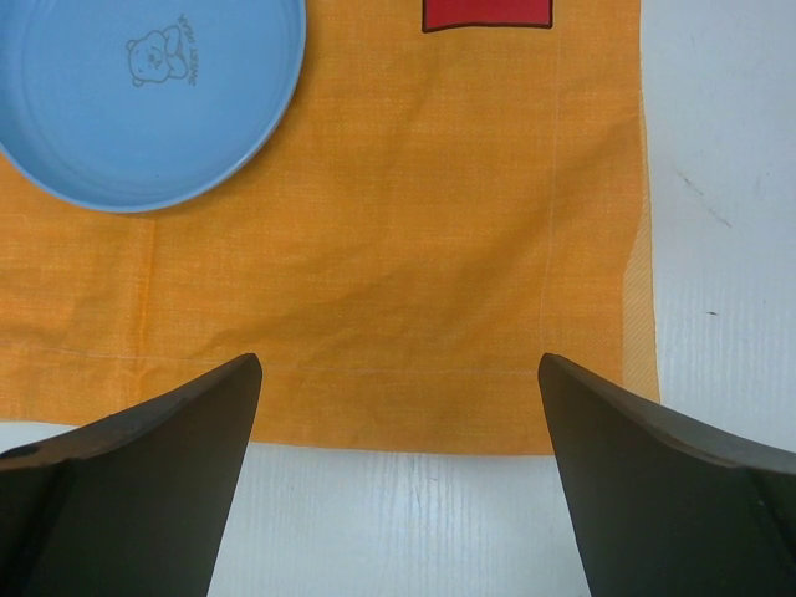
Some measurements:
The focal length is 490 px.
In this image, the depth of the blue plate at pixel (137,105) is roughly 29.2 cm.
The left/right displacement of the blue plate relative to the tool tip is 15.8 cm left.
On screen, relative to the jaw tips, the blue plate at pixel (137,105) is higher.
